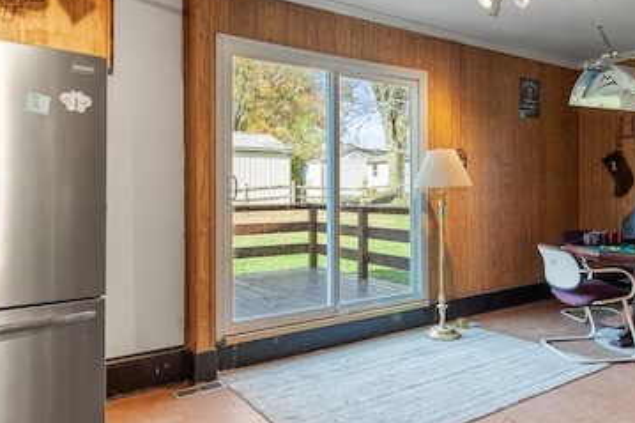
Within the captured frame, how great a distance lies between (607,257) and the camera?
3.36 meters

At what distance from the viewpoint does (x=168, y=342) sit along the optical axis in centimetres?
349

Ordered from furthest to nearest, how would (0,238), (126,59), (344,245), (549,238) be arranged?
(549,238) → (344,245) → (126,59) → (0,238)

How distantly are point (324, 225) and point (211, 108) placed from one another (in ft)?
4.15

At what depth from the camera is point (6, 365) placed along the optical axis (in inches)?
92.5

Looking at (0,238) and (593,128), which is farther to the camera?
(593,128)

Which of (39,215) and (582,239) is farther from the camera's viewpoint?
(582,239)

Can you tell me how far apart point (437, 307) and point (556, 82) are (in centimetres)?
303

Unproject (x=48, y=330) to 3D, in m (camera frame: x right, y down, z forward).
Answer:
(-1.13, 0.51, 2.43)

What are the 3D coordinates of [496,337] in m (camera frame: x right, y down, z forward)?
(1.51, 1.06, 4.04)

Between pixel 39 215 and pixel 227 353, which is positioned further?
pixel 227 353

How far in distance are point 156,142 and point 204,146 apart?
0.29 meters

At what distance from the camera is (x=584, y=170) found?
5.56 m

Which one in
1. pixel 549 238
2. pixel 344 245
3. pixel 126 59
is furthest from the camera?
pixel 549 238

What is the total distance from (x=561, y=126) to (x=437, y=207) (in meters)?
2.17

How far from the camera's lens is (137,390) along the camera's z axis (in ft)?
11.1

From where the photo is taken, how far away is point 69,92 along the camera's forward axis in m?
2.49

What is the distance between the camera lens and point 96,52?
3.25 m

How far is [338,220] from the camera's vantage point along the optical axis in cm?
411

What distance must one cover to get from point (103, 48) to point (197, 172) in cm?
89

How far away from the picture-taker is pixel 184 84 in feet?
11.7

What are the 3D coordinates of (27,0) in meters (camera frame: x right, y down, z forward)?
(-1.55, -1.16, 3.09)

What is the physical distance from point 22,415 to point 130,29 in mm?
2226
